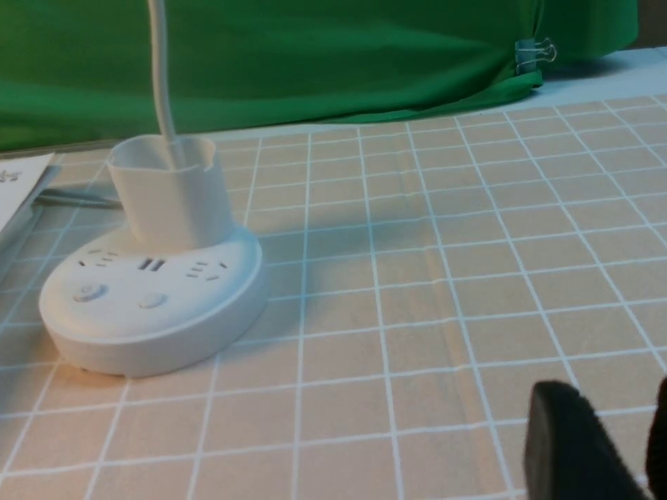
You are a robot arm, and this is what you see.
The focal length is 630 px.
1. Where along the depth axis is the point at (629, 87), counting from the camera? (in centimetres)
about 60.4 centimetres
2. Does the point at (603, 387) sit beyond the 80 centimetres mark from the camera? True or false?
false
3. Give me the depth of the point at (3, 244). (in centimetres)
about 48.6 centimetres
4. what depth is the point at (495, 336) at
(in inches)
about 13.6 inches
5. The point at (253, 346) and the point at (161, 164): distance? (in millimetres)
about 128 millimetres
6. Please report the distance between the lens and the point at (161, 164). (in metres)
about 0.398 metres
